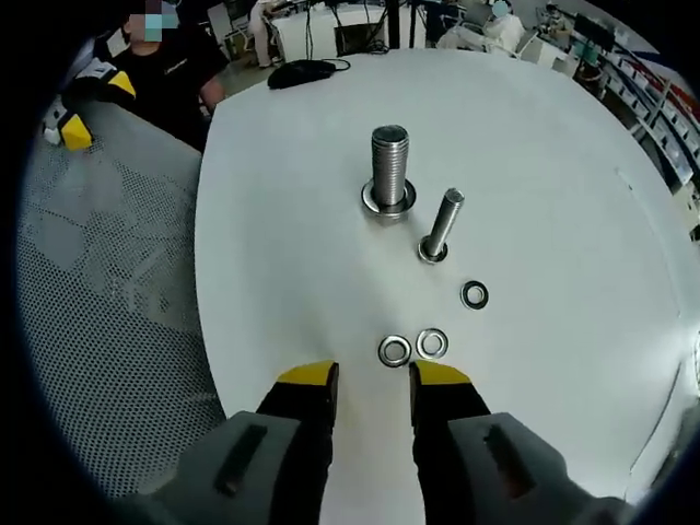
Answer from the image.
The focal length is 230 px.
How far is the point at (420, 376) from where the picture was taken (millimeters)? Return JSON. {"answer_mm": 90}
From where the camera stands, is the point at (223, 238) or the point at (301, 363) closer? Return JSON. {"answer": "point at (301, 363)"}
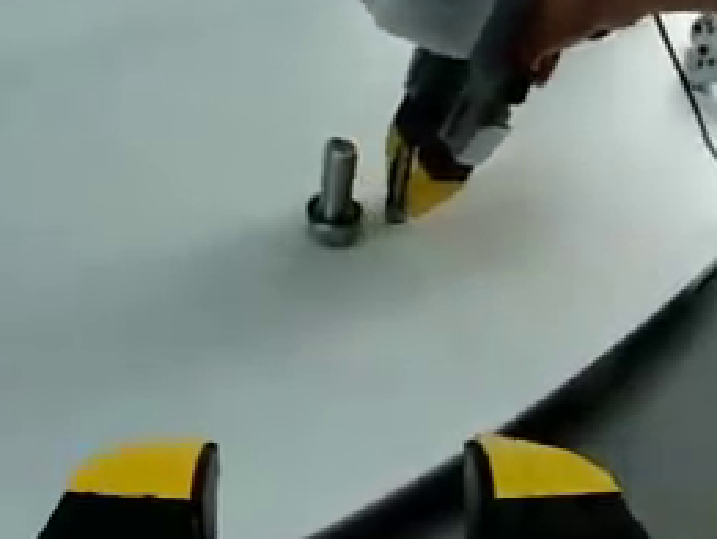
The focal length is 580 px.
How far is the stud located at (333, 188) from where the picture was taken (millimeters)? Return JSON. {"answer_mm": 351}
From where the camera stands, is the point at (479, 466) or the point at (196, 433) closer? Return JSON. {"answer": "point at (479, 466)"}
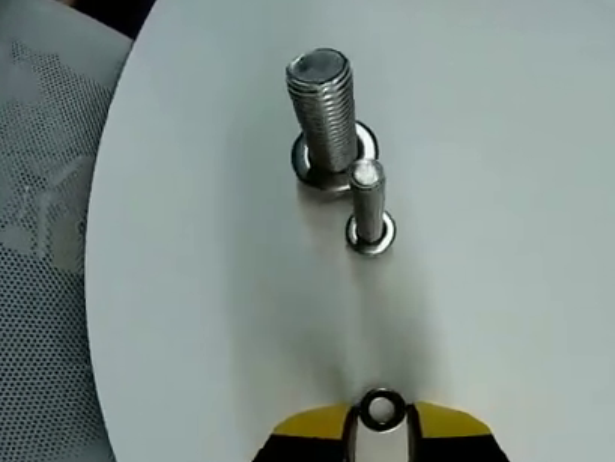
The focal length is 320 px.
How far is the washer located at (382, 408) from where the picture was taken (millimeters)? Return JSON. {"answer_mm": 113}
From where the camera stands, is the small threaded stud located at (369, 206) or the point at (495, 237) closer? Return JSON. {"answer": "small threaded stud located at (369, 206)"}
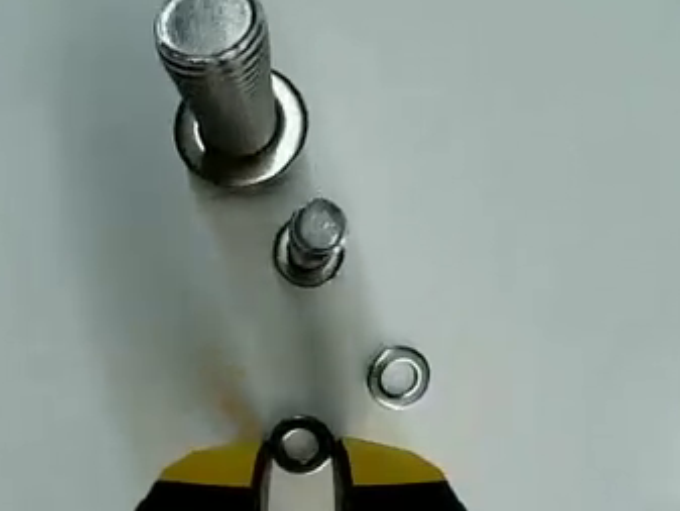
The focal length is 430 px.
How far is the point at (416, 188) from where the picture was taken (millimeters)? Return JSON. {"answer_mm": 133}
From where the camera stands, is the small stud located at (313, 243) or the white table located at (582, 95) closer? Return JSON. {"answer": "small stud"}
